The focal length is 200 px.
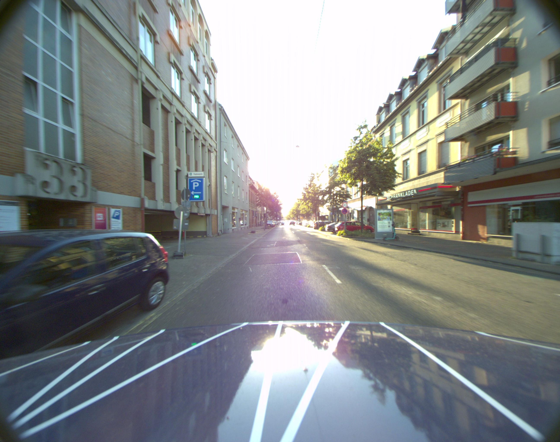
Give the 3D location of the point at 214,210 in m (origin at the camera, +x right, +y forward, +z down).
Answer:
(-6.18, 18.35, -1.18)

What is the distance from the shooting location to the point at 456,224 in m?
14.0

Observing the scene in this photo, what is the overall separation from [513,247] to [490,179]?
568 cm

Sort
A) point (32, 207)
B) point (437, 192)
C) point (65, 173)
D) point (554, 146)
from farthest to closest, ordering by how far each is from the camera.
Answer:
point (437, 192), point (554, 146), point (32, 207), point (65, 173)

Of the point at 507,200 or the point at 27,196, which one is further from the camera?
the point at 507,200

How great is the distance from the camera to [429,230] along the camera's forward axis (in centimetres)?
1678

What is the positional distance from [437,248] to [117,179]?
52.3 feet

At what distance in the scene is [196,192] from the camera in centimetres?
1294

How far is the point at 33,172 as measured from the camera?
5.02m

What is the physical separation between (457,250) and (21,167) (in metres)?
16.9

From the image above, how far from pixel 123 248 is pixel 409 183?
73.7 ft

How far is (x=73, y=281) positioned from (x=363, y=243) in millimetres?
14733

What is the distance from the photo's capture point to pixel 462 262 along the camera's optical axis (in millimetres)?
7802

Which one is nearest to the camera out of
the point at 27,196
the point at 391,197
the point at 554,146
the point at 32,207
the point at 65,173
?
the point at 27,196

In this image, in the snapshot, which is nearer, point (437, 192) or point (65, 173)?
point (65, 173)

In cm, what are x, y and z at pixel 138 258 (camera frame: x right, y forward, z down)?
(-249, 345, 62)

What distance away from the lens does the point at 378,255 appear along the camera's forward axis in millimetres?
9206

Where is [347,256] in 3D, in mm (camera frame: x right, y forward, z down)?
(3104, 9140, 1526)

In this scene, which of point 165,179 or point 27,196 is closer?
point 27,196

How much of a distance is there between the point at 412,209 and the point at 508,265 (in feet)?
42.8

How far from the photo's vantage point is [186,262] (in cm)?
842

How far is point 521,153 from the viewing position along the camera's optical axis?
10.0 metres

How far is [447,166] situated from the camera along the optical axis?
43.0ft
